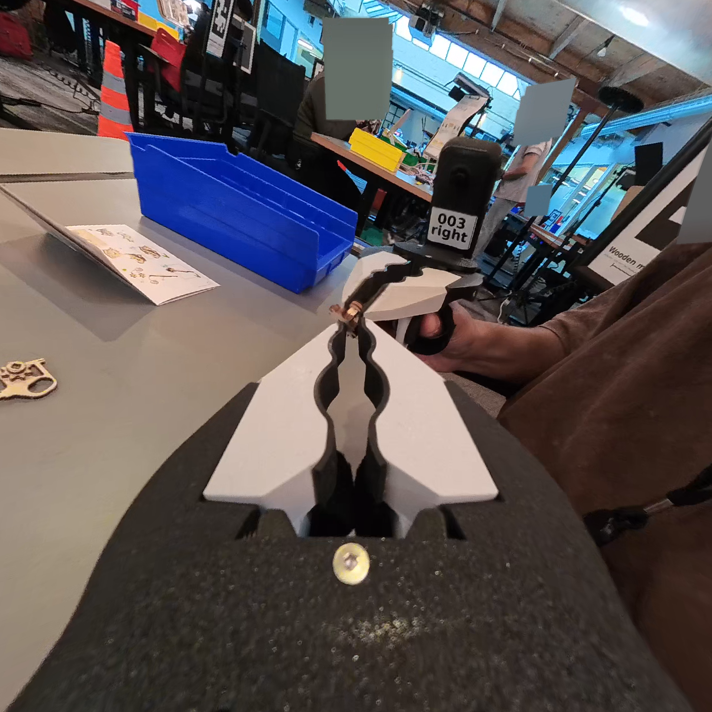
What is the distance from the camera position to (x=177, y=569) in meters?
0.05

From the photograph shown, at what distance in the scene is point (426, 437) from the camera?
0.255ft

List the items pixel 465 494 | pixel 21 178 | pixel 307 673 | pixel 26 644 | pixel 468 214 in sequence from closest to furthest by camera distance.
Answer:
pixel 307 673, pixel 465 494, pixel 26 644, pixel 468 214, pixel 21 178

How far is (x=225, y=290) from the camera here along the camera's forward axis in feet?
1.27

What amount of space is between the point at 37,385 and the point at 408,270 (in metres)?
0.28

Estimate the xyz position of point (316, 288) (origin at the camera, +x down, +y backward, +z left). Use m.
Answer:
(-0.111, -0.491, 0.065)

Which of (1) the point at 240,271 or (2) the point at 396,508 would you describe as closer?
(2) the point at 396,508

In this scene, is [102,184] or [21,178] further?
[102,184]

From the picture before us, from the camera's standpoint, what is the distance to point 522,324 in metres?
3.00

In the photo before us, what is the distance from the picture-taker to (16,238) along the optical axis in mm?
312

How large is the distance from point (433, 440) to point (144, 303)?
347 millimetres

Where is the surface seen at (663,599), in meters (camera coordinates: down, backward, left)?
(0.122, -0.149, -0.154)

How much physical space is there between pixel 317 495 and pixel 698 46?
4.84 meters

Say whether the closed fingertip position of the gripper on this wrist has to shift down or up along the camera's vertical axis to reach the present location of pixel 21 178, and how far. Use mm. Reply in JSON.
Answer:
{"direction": "up", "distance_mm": 220}

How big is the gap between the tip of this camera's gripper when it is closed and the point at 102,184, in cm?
57.4

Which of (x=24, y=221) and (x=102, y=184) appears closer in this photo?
(x=24, y=221)

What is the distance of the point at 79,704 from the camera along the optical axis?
0.120 ft

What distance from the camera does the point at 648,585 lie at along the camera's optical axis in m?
0.16

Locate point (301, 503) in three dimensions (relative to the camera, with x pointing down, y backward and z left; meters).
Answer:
(0.034, -0.068, 0.013)

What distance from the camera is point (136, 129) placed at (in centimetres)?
260.7

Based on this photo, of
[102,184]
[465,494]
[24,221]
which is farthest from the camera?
[102,184]

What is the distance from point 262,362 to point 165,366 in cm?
8.7

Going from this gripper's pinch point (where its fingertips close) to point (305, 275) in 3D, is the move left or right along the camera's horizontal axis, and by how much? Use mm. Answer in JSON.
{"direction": "left", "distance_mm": 73}

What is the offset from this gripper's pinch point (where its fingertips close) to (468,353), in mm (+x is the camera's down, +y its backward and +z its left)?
(12, -146, -112)

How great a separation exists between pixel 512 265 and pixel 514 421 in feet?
17.02

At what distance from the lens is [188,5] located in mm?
3062
